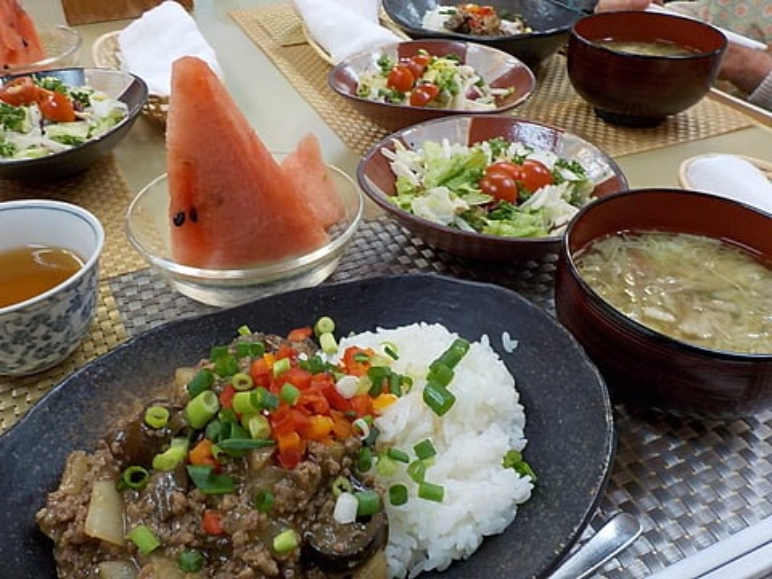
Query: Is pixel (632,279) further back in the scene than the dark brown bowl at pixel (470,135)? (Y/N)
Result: N
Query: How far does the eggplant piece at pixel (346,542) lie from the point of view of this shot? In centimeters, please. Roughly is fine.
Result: 47cm
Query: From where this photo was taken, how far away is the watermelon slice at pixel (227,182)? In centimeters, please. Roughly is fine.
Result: 60cm
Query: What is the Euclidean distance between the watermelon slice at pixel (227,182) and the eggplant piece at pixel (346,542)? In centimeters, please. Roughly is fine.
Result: 22cm
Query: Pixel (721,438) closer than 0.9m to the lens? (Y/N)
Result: Y
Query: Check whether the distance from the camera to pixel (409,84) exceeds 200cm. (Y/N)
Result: N
